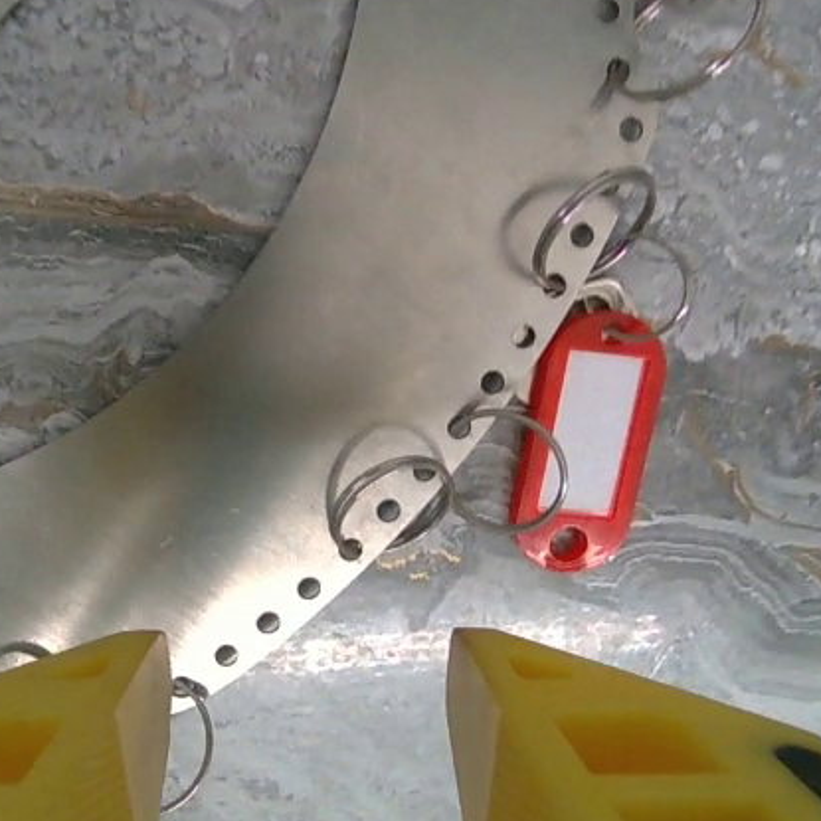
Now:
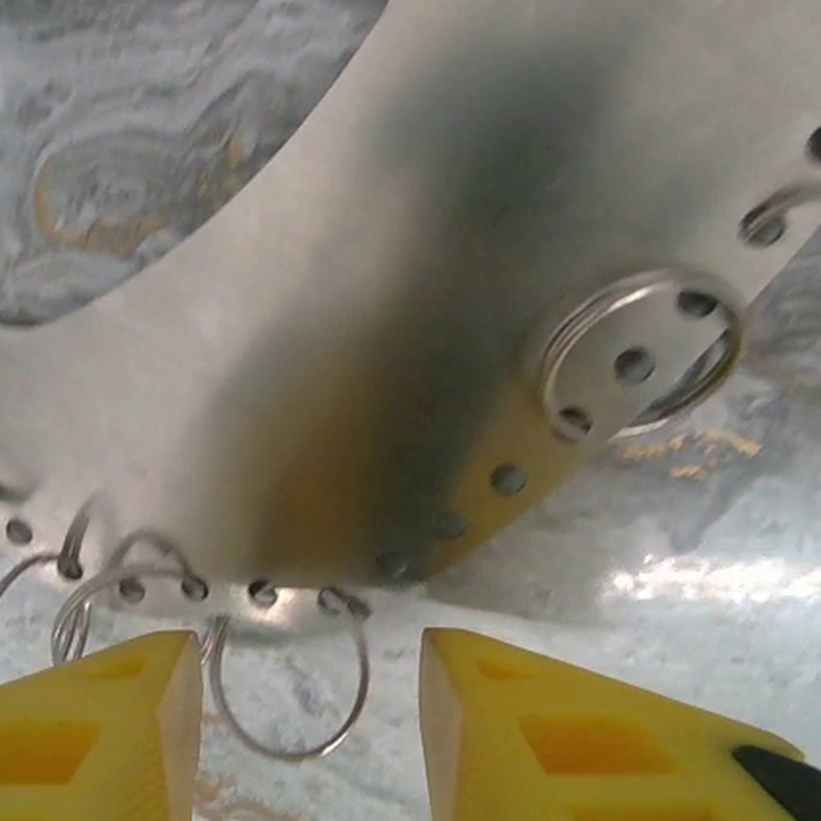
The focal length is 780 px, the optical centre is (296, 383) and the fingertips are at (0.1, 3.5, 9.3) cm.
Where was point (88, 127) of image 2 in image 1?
[9, 334]
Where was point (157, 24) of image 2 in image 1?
[72, 269]
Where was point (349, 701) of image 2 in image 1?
[193, 764]
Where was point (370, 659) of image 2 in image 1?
[213, 728]
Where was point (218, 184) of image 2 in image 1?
[111, 382]
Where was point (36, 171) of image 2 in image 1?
out of view
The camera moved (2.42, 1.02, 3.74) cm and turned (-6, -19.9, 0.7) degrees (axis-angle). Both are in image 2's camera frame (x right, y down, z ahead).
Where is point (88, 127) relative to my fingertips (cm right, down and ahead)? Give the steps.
Match in image 1: (9, 334)
Lens distortion: small
Corrected for the turn = (9, 334) rotated by (6, 19.9, -0.7) degrees = (290, 258)
Parallax in x = 290 - 88 = 202 px
Pixels from centre = 290 - 296 = -6 px
Depth = (focal length * move right - pixels from centre * move ahead) / parallax = (780 * 2.42 - (-6) * 3.74) / 202 = (1887.6 - (-22.44)) / 202 = 1910.04 / 202 = 9.5 cm
Right of the camera = (x - centre x) * depth / focal length = (88 - 296) * 9.5 / 780 = -2.5 cm
Down from the camera = (y - centre y) * depth / focal length = (127 - 383) * 9.5 / 780 = -3.1 cm
From the fingertips = (right, down, depth) - fingertips = (-2.5, -3.1, 9.5) - (0.1, 3.5, 9.3) = (-2.6, -6.6, 0.2) cm
Is that point where the fingertips would close? no
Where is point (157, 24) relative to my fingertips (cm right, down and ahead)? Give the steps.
Match in image 1: (72, 269)
Lens distortion: small
Corrected for the turn = (72, 269) rotated by (6, 19.9, -0.7) degrees = (346, 190)
Parallax in x = 346 - 157 = 189 px
Pixels from centre = 346 - 296 = 50 px
Depth = (focal length * move right - pixels from centre * move ahead) / parallax = (780 * 2.42 - 50 * 3.74) / 189 = (1887.6 - 187) / 189 = 1700.6 / 189 = 9.0 cm
Right of the camera = (x - centre x) * depth / focal length = (157 - 296) * 9.0 / 780 = -1.6 cm
Down from the camera = (y - centre y) * depth / focal length = (24 - 383) * 9.0 / 780 = -4.1 cm
From the fingertips = (right, down, depth) - fingertips = (-1.6, -4.1, 9.0) - (0.1, 3.5, 9.3) = (-1.7, -7.6, -0.3) cm
Is that point where the fingertips would close? no
